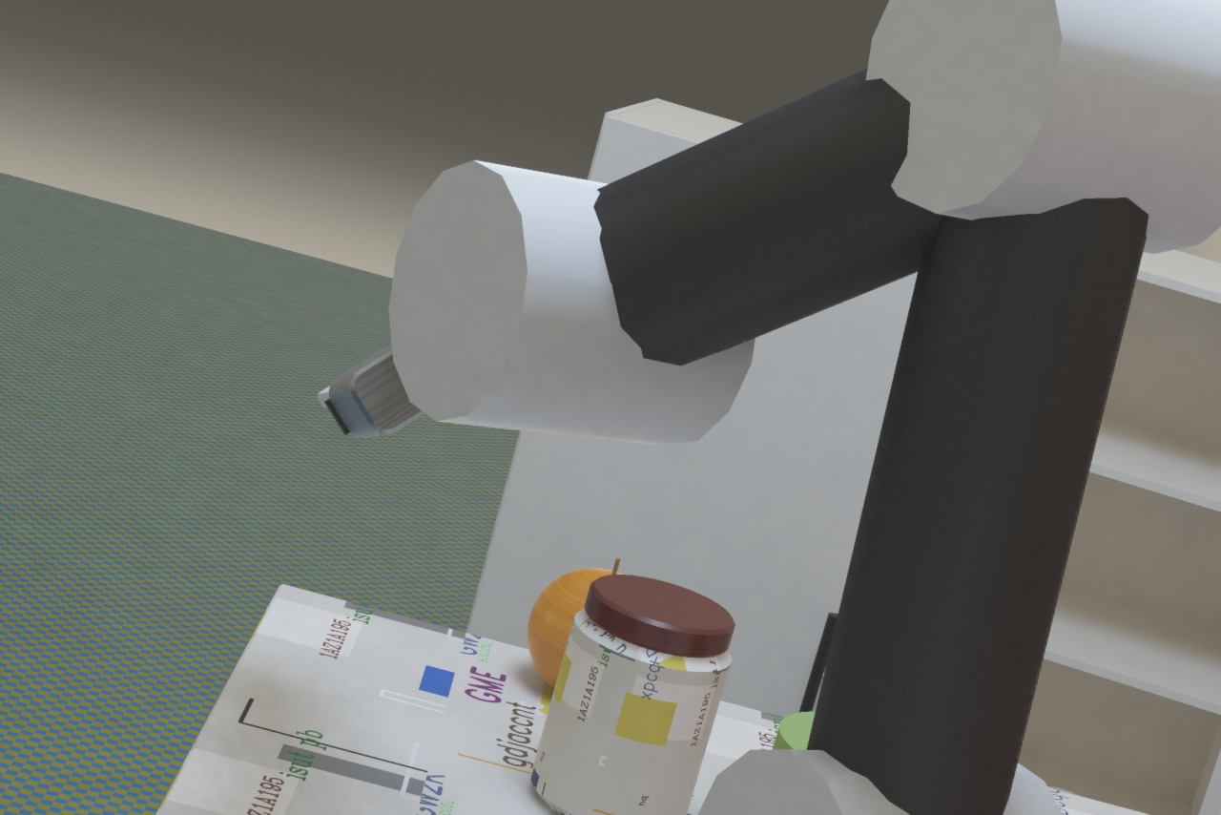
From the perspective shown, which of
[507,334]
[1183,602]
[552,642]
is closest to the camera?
[507,334]

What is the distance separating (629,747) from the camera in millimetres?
1254

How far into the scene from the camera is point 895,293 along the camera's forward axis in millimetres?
2187

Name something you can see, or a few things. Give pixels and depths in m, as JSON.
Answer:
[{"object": "jar", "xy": [633, 700], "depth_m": 1.249}]

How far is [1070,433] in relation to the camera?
84.3 centimetres

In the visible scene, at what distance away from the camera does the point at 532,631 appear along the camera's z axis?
1435mm

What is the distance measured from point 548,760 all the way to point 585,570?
188 mm

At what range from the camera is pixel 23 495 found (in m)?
3.564

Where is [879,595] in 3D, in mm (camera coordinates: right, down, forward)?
(90, 63, 858)

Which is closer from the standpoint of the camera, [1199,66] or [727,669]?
[1199,66]

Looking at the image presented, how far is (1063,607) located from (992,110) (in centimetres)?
162.6

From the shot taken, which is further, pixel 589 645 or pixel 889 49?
pixel 589 645

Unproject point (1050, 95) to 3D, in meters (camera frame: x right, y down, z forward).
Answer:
(0.135, -0.096, 0.792)

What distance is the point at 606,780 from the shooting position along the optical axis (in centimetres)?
125.8

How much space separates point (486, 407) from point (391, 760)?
1.430ft

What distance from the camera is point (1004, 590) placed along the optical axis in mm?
846

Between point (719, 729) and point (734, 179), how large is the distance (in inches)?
25.42

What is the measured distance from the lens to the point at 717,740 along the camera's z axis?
1446mm
